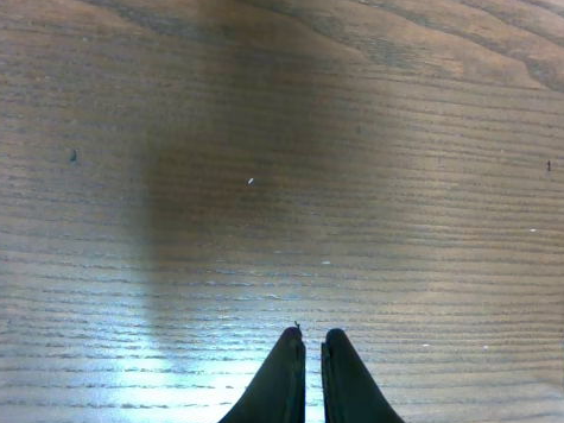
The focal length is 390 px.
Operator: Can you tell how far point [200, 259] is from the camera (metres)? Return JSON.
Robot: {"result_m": 0.15}
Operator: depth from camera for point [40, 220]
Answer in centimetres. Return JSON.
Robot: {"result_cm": 14}
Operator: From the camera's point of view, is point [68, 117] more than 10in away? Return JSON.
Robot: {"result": false}
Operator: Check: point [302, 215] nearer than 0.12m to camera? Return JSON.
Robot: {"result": false}
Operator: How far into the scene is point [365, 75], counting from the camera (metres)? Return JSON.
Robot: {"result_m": 0.16}
